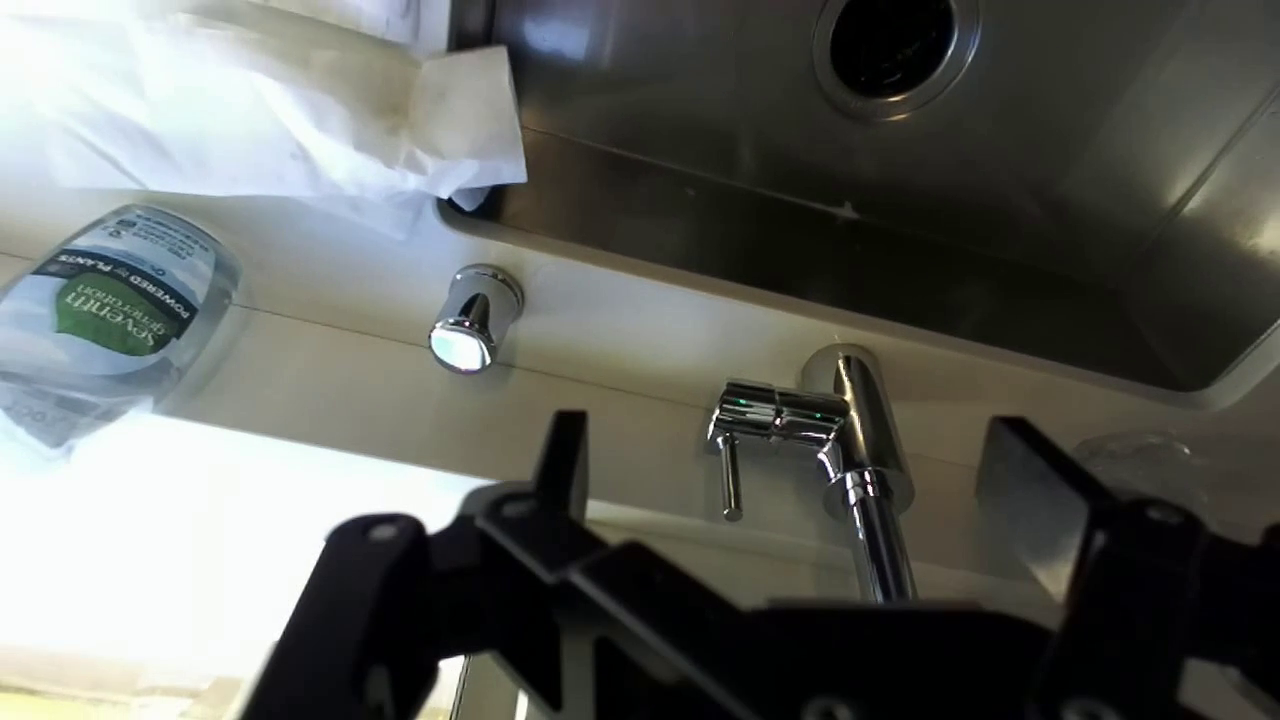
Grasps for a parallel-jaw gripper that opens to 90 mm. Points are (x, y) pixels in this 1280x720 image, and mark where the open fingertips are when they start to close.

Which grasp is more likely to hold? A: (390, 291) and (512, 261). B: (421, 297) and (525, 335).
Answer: B

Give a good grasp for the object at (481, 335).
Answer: [[424, 299], [524, 332]]

